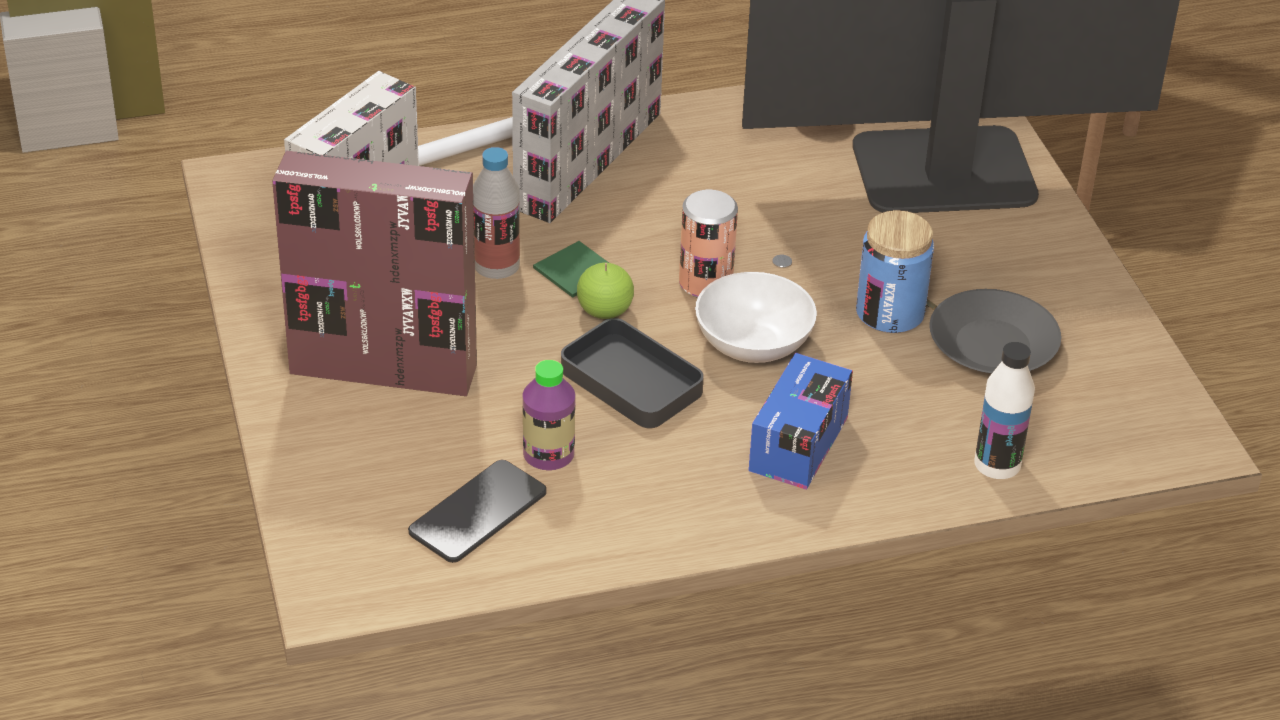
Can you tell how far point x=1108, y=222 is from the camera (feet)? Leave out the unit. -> 14.9
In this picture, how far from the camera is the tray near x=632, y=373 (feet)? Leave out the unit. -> 9.3
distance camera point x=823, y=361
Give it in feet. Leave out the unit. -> 9.0
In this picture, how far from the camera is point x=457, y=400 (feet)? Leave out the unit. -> 9.2
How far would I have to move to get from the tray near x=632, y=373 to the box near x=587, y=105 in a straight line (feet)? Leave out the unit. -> 1.3
